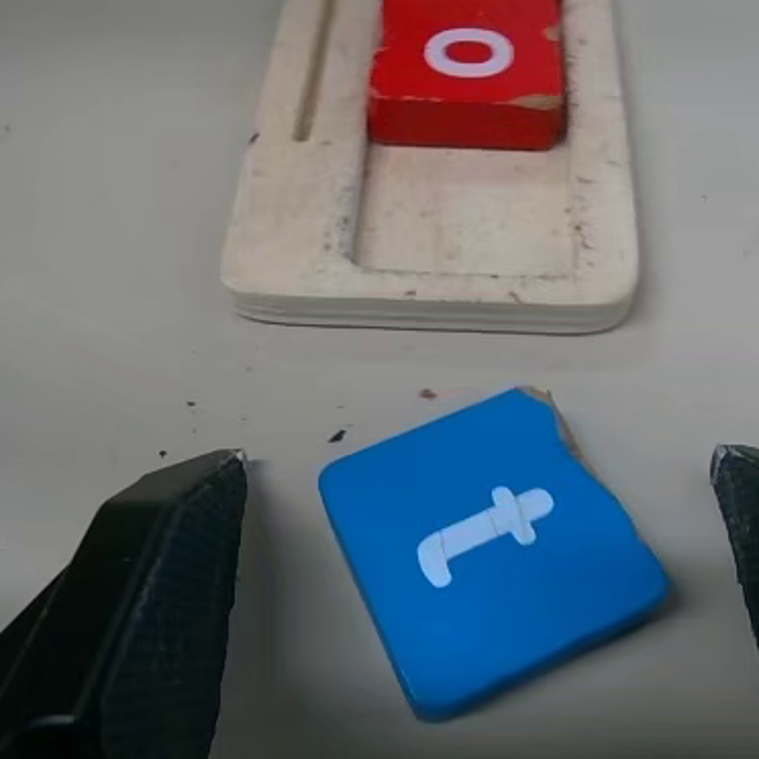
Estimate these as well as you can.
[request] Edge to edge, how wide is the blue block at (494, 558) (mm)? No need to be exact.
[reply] 31 millimetres
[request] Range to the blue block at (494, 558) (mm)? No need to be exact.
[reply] 91 millimetres
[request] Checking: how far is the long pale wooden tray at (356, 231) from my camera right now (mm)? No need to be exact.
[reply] 125 millimetres
